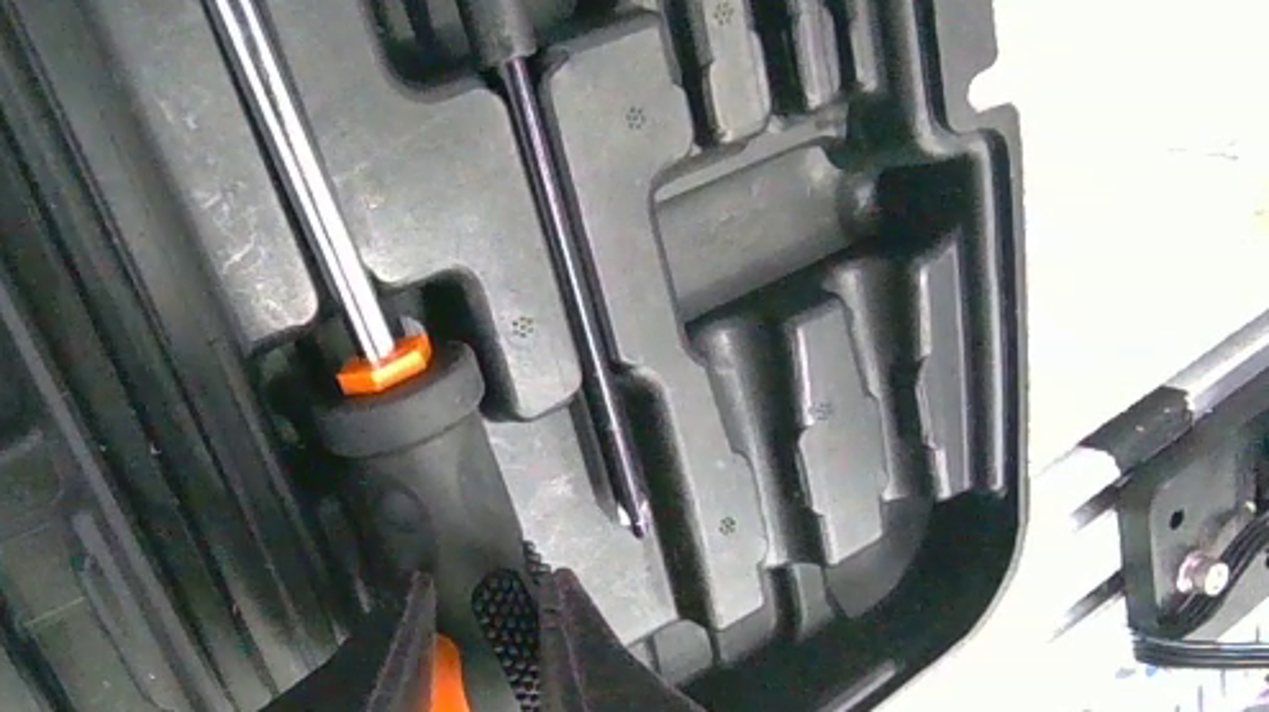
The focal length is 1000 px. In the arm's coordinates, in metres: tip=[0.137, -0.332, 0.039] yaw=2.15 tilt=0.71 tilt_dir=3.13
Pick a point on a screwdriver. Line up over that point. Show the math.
Screwdriver: pixel (429, 498)
Where the gripper would land: (480, 592)
Error right in the picture ≈ -0.008 m
Error up in the picture ≈ 0.016 m
Picture right, in the arm's axes = (cos(yaw), sin(yaw)) = (cos(2.15), sin(2.15)) = (-0.547, 0.837)
Picture up, in the arm's axes = (-sin(yaw), cos(yaw)) = (-0.837, -0.547)
Move = error right × picture right + error up × picture up = -0.008 × (-0.547, 0.837) + 0.016 × (-0.837, -0.547) = (-0.009, -0.015) m
Goal = tip + move = (0.137, -0.332) + (-0.009, -0.015) = (0.128, -0.347) m
Length of the move = √((-0.009)² + (-0.015)²) = 0.017 m
Lined up already (within 0.02 m)? 0.017 < 0.02, so yes
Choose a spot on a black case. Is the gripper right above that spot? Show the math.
Black case: pixel (1, 313)
Where the gripper would land: (480, 592)
Error right in the picture ≈ -0.059 m
Error up in the picture ≈ 0.043 m
Picture right, in the arm's axes = (cos(yaw), sin(yaw)) = (cos(2.15), sin(2.15)) = (-0.547, 0.837)
Picture up, in the arm's axes = (-sin(yaw), cos(yaw)) = (-0.837, -0.547)
Move = error right × picture right + error up × picture up = -0.059 × (-0.547, 0.837) + 0.043 × (-0.837, -0.547) = (-0.004, -0.073) m
Goal = tip + move = (0.137, -0.332) + (-0.004, -0.073) = (0.133, -0.405) m
Length of the move = √((-0.004)² + (-0.073)²) = 0.073 m
Lined up (within 0.02 m)? 0.073 ≥ 0.02, so no
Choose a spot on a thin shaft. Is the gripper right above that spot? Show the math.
Thin shaft: pixel (537, 147)
Where the gripper would land: (480, 592)
Error right in the picture ≈ 0.014 m
Error up in the picture ≈ 0.063 m
Picture right, in the arm's axes = (cos(yaw), sin(yaw)) = (cos(2.15), sin(2.15)) = (-0.547, 0.837)
Picture up, in the arm's axes = (-sin(yaw), cos(yaw)) = (-0.837, -0.547)
Move = error right × picture right + error up × picture up = 0.014 × (-0.547, 0.837) + 0.063 × (-0.837, -0.547) = (-0.060, -0.023) m
Goal = tip + move = (0.137, -0.332) + (-0.060, -0.023) = (0.077, -0.355) m
Length of the move = √((-0.060)² + (-0.023)²) = 0.064 m
Lined up (within 0.02 m)? 0.064 ≥ 0.02, so no
